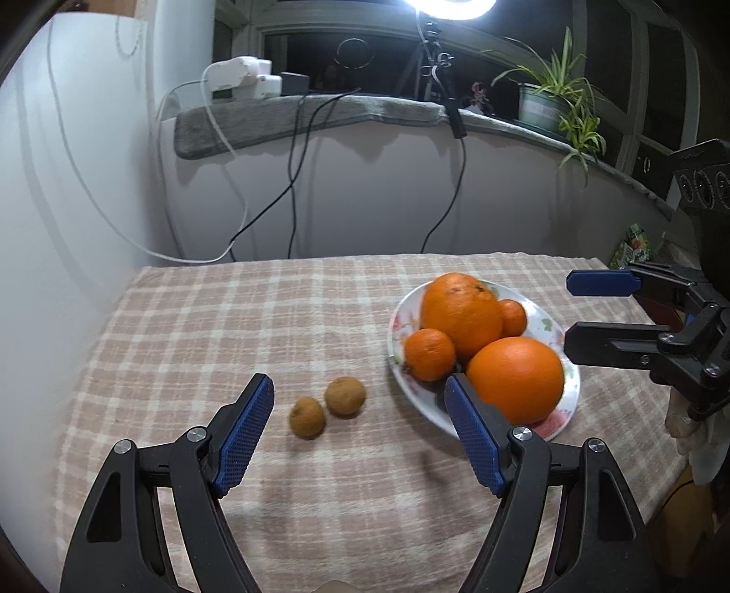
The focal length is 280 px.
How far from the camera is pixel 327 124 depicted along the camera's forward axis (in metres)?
0.36

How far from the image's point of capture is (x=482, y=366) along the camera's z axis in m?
0.17

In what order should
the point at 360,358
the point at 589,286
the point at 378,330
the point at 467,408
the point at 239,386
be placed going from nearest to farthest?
the point at 467,408
the point at 589,286
the point at 239,386
the point at 360,358
the point at 378,330

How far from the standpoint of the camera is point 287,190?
1.379 ft

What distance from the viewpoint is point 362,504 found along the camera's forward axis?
14.5 centimetres

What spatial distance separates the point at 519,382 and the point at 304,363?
0.544ft

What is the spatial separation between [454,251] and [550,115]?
400mm

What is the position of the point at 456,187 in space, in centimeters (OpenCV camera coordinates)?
(17.7, -21.1, 46.1)

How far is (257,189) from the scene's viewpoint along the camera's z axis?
41.4 cm

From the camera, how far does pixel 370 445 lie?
0.584 feet

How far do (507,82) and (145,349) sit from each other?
83.9 centimetres

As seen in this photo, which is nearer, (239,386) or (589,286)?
(589,286)

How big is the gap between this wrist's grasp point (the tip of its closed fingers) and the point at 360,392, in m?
0.07

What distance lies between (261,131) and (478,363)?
1.350 ft

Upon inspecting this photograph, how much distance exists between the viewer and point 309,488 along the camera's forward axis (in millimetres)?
150

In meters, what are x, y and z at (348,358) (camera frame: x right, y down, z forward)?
(-0.010, 0.047, 0.235)

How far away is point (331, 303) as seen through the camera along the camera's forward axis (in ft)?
0.93

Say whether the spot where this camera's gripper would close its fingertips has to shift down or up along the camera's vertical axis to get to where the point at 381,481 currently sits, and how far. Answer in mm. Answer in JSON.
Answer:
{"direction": "down", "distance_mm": 81}

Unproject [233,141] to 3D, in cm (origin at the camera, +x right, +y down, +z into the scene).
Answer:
(-19.3, -24.6, 34.5)

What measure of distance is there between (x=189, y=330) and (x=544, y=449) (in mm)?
287

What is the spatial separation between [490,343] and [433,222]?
0.37 metres

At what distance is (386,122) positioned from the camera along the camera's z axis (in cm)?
35.8

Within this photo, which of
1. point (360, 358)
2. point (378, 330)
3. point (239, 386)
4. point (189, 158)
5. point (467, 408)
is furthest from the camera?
point (189, 158)

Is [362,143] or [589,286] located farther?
[362,143]

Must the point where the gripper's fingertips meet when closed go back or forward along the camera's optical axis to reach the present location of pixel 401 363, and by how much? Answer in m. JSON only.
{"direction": "forward", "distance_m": 0.063}

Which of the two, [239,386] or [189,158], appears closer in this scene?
[239,386]

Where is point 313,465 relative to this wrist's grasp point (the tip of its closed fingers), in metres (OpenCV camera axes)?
(-0.031, 0.074, 0.033)
